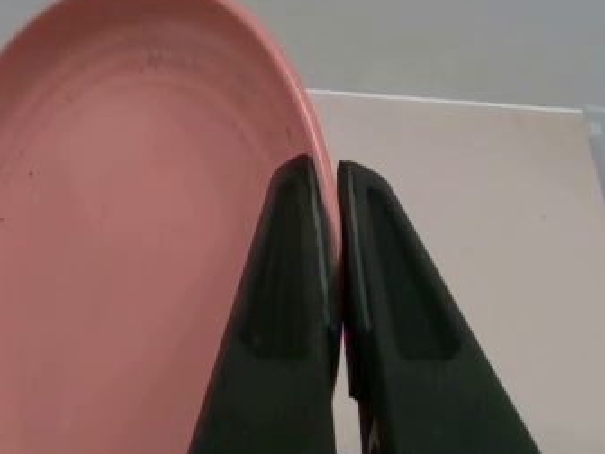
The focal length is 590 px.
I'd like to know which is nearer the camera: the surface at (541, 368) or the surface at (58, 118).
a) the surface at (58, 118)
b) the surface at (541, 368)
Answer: a
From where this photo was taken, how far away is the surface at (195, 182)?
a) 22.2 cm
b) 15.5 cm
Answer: b
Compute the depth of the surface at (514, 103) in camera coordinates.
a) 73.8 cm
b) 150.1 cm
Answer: a
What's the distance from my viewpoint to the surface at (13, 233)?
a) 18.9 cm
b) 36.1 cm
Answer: a
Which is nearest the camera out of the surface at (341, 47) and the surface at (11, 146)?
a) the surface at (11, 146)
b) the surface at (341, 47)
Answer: a
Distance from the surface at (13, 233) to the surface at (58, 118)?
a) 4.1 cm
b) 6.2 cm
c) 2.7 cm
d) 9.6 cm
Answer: a
